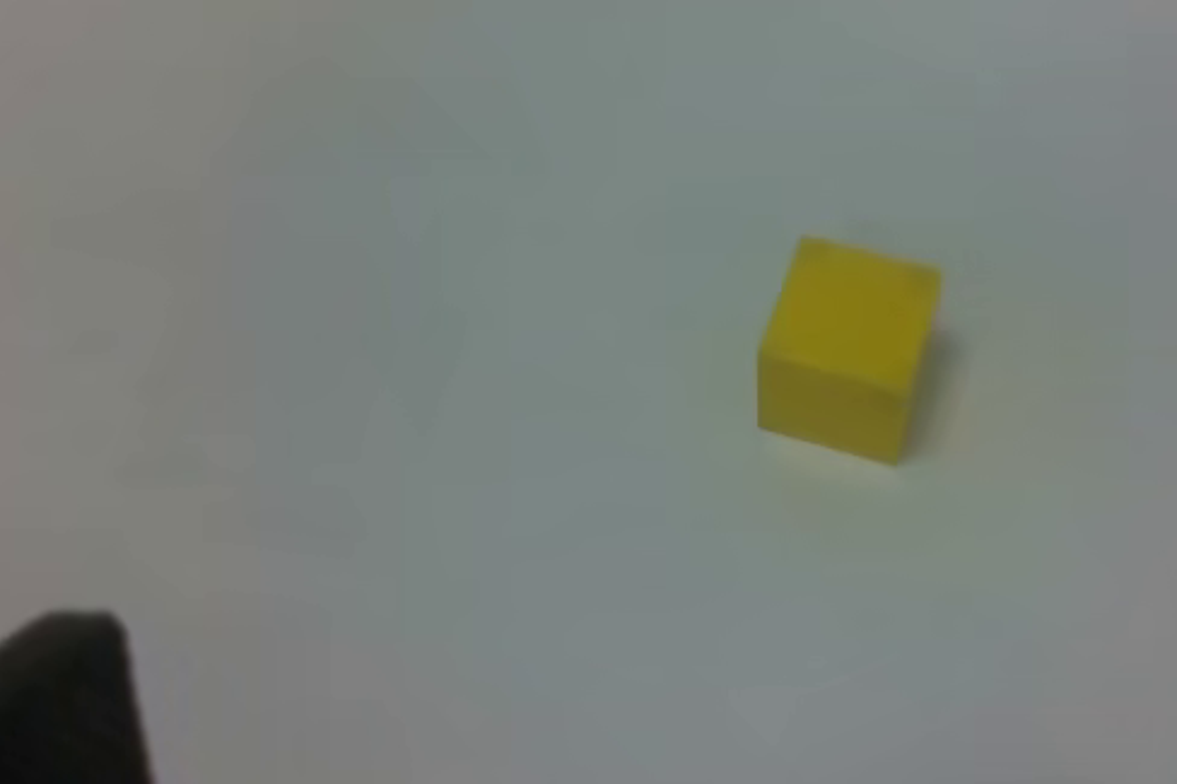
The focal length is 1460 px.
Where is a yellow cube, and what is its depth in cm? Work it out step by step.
Position in the image: (850, 348)
Opposite edges: (820, 445), (867, 248)
Size in pixels = sqrt((867 - 820)^2 + (445 - 248)^2) = 203 px
Physical size ≈ 5.4 cm
Distance = focal length * physical size / size in pixels = 1460 * 5.4 / 203 = 38.8 cm
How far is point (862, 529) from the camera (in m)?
0.379
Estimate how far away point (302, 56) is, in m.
0.494
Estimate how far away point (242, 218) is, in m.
0.449
